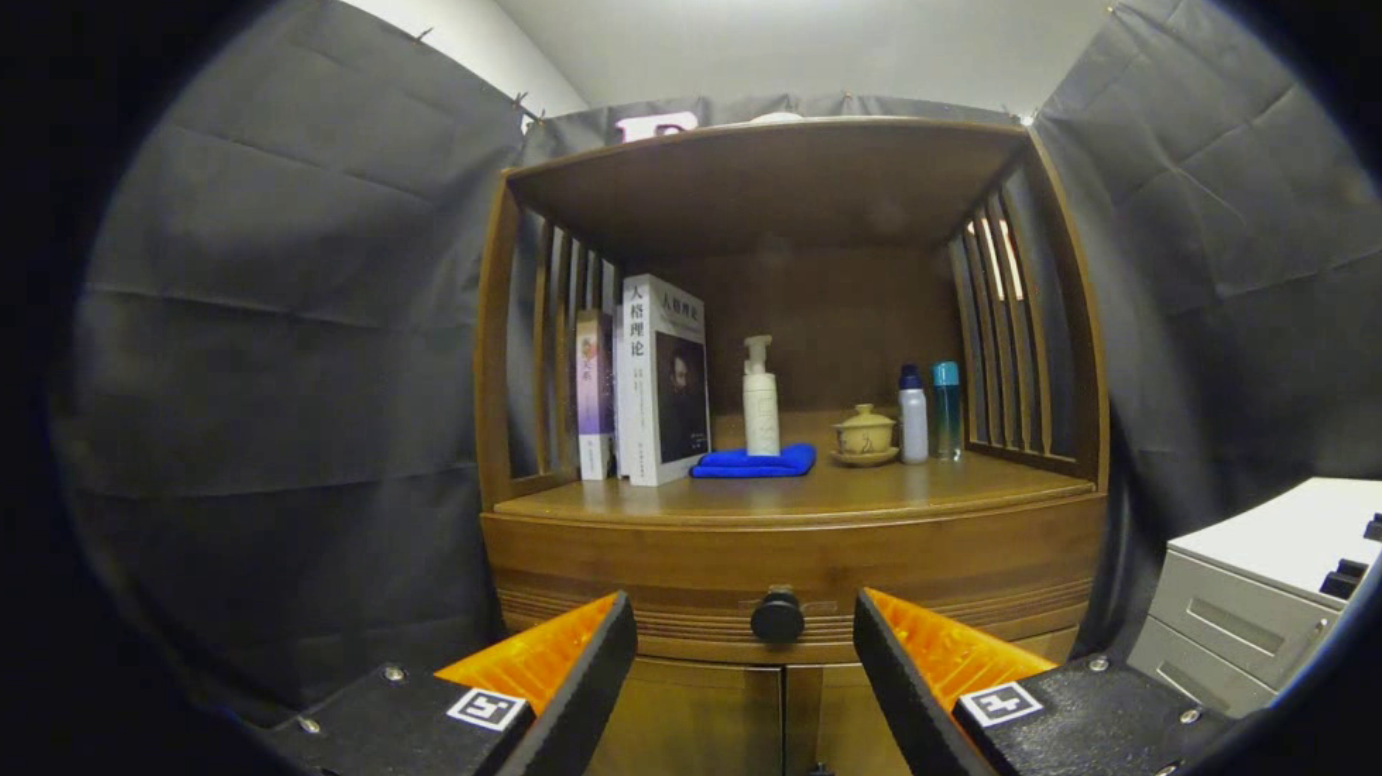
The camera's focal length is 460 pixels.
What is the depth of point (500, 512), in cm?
37.9
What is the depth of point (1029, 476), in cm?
39.2
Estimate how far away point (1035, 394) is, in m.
0.42
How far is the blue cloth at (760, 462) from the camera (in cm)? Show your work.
Actual size: about 15.2 cm
Edge pixels: (692, 469), (815, 458)
Size in the image = sqrt((815 - 692)^2 + (469 - 458)^2) = 123 px
Depth = focal length * actual size / size in the image = 460 * 15.2 / 123 = 56.8 cm
